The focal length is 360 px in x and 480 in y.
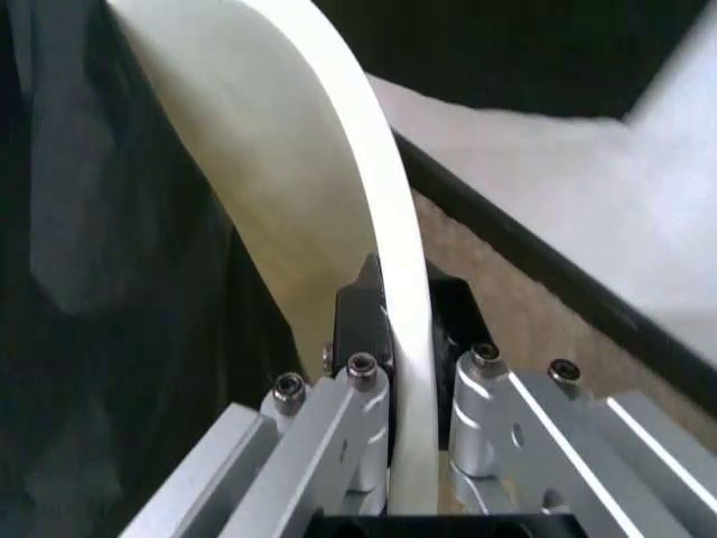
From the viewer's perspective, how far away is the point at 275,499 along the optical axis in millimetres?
59

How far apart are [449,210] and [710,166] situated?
0.788 feet

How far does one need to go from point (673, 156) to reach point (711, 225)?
41 millimetres

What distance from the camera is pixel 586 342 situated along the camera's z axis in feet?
1.175

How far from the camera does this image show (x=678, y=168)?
0.623 ft

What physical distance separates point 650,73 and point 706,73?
0.024 meters

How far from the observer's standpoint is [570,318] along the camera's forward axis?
36.3 cm

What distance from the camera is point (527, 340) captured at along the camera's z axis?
0.367 metres

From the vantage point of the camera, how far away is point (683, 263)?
0.226 metres

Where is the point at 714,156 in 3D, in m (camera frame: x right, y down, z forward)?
(0.175, -0.042, 0.175)

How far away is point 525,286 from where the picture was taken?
1.250 feet

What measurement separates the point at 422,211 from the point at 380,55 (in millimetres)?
218

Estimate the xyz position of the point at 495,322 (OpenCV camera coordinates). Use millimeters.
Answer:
(147, 39, 378)

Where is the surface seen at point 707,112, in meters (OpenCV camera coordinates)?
(0.161, -0.055, 0.164)

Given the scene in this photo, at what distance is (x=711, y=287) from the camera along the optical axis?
0.223 metres

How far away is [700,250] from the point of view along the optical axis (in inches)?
8.36
